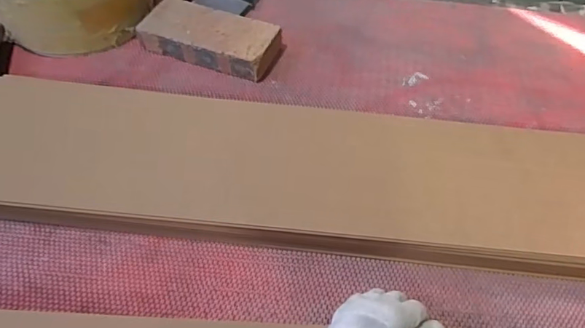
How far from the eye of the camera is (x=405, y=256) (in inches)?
22.07

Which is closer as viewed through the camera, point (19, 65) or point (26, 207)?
point (26, 207)

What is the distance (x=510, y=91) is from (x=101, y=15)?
700 mm

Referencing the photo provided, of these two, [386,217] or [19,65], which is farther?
[19,65]

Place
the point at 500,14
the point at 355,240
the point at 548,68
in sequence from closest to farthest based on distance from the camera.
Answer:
the point at 355,240 → the point at 548,68 → the point at 500,14

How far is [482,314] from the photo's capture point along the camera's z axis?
1.711 ft

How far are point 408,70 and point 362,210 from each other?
1.044 feet

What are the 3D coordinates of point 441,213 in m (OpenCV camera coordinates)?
(0.194, 0.064, 0.555)

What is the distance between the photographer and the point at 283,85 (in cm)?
76.1

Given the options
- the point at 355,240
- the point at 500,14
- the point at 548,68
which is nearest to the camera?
the point at 355,240

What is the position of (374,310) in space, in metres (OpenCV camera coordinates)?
(0.084, 0.149, 0.436)

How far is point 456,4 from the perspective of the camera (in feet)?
2.946

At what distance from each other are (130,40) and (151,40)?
62 mm

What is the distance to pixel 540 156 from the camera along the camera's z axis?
57.3 centimetres

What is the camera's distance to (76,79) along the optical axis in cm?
75.0

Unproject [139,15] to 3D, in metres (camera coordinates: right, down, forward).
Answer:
(-0.262, -0.259, 0.816)

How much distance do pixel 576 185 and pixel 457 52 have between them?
347 mm

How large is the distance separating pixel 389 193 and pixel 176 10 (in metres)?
0.499

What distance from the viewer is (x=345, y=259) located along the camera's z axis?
575 mm

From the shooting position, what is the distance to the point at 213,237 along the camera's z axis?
59.2 centimetres

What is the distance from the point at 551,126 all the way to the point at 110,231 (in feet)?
2.257

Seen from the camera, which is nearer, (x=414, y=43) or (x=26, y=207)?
(x=26, y=207)

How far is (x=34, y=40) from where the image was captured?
78.8 cm
